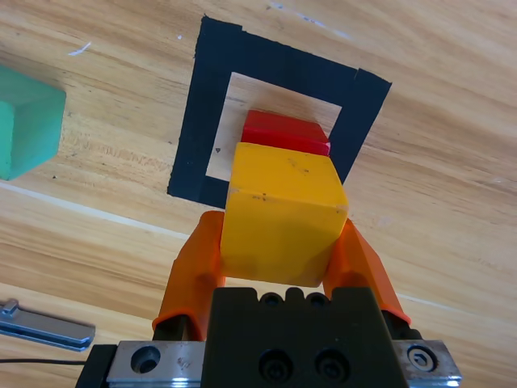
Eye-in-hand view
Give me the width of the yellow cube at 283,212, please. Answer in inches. Approximately 1.6 inches
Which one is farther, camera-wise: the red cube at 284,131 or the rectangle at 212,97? The rectangle
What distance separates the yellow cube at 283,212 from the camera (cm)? Approximately 10.7 centimeters
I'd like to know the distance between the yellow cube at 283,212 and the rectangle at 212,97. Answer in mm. Approximately 95 millimeters
